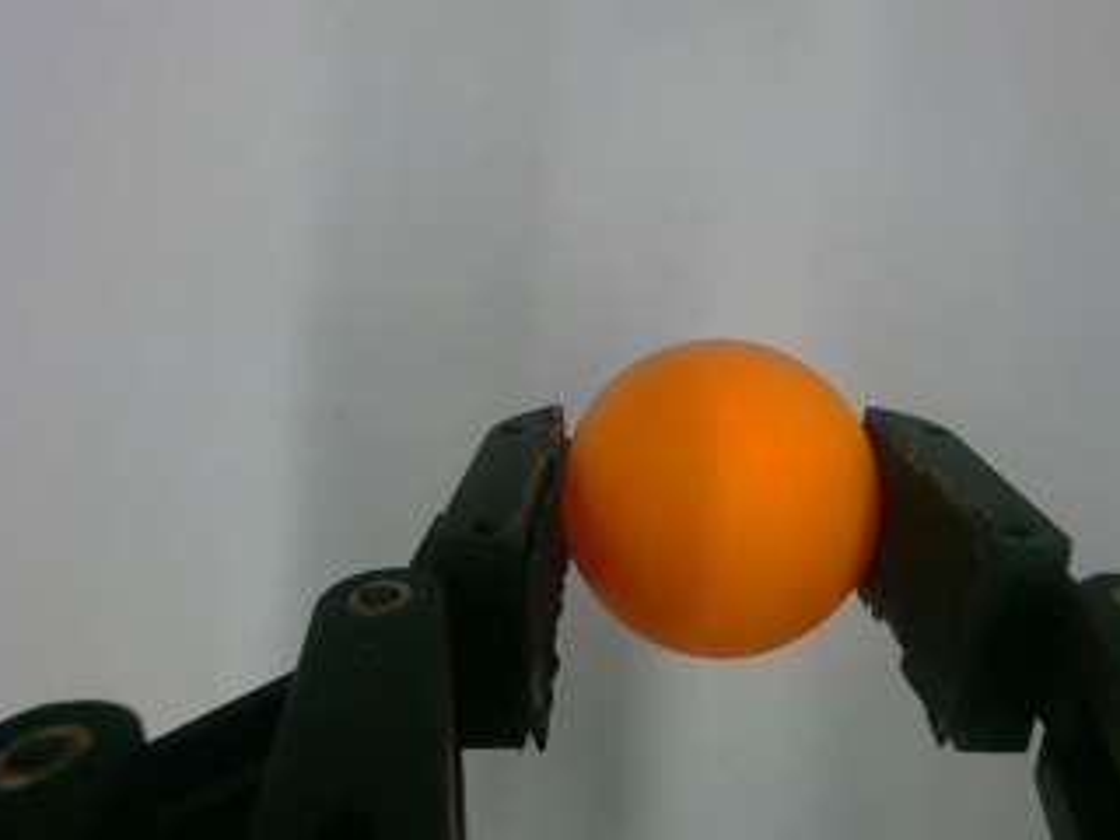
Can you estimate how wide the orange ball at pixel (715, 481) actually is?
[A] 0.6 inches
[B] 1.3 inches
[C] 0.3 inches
[B]
